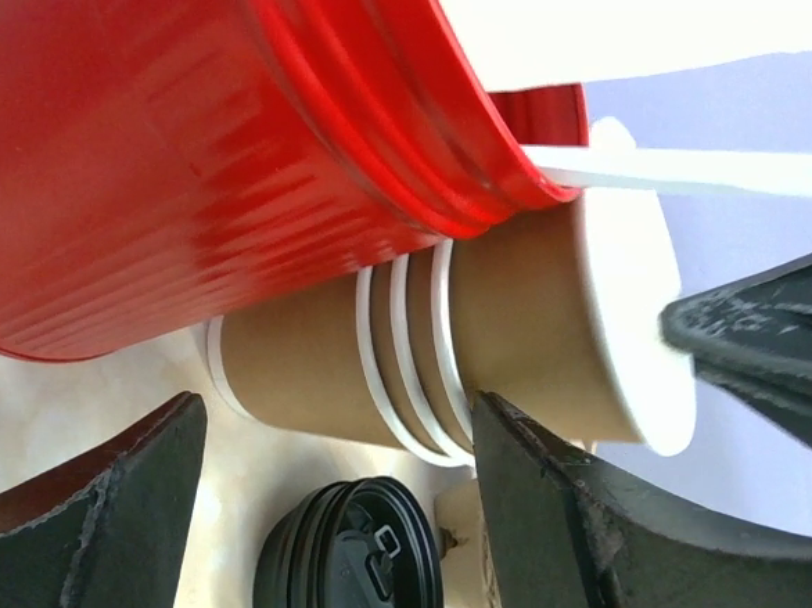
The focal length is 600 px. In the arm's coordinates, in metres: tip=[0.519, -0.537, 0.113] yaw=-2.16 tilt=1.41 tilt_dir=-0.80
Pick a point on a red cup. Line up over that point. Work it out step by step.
Red cup: at (128, 165)
Where the gripper would land: (130, 456)
Error right in the image ≈ -0.072 m
Error up in the image ≈ 0.023 m
Image right, in the arm's axes = (cos(yaw), sin(yaw)) = (cos(-2.16), sin(-2.16)) = (-0.556, -0.831)
Image up, in the arm's axes = (-sin(yaw), cos(yaw)) = (0.831, -0.556)
Move = error right × image right + error up × image up = -0.072 × (-0.556, -0.831) + 0.023 × (0.831, -0.556) = (0.059, 0.047) m
New position = tip + move = (0.519, -0.537) + (0.059, 0.047) = (0.578, -0.490) m
Length of the move = √(0.059² + 0.047²) = 0.075 m
Lined up before the move (within 0.02 m)? 0.075 ≥ 0.02, so no
